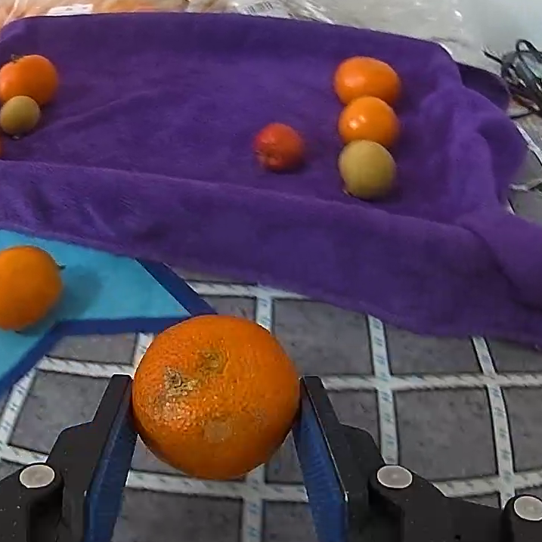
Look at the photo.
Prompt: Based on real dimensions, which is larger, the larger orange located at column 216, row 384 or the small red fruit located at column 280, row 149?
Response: The larger orange.

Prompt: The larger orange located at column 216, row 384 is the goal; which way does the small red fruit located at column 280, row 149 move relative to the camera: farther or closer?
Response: Closer.

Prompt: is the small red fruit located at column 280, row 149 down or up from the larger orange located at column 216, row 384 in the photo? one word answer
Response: Up.

